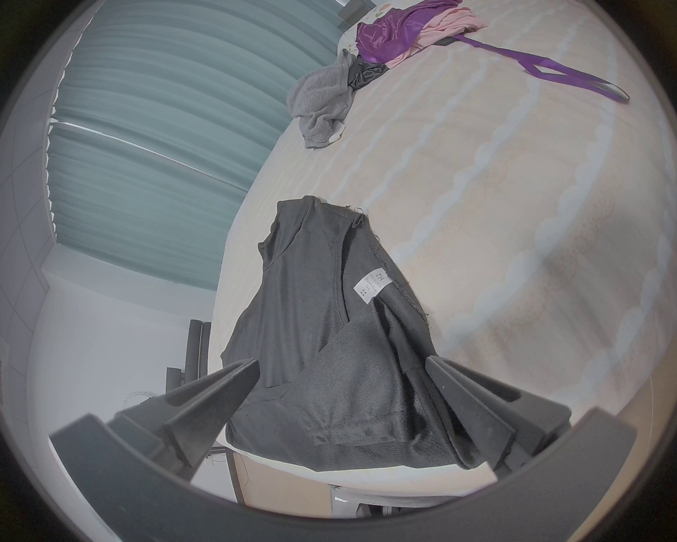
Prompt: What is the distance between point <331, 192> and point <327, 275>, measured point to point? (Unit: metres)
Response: 0.135 m

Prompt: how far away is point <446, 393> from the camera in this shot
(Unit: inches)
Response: 2.7 in

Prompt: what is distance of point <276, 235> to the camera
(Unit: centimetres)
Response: 37.8 cm

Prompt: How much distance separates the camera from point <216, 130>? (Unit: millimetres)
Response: 1017 mm

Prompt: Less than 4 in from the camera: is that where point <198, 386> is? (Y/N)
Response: Y

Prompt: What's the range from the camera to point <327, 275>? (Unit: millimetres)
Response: 209 mm

